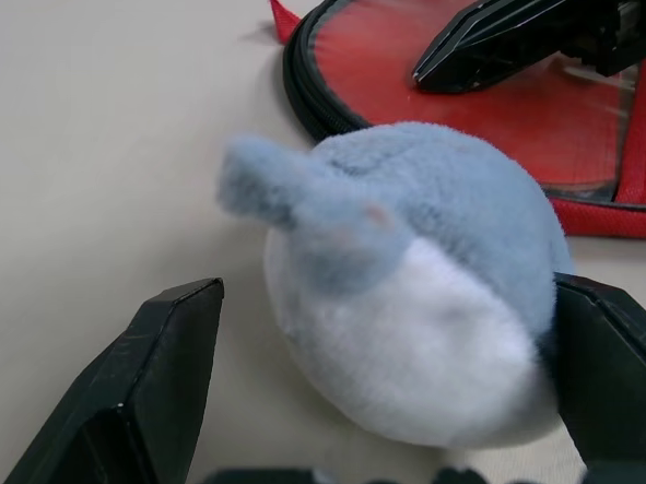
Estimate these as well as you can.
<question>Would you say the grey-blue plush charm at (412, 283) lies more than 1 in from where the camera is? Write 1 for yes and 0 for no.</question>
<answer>1</answer>
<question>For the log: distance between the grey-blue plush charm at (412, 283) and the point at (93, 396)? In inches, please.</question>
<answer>2.0</answer>
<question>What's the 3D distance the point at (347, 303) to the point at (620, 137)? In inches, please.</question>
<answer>6.4</answer>
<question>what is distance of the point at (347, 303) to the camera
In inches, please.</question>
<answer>2.9</answer>
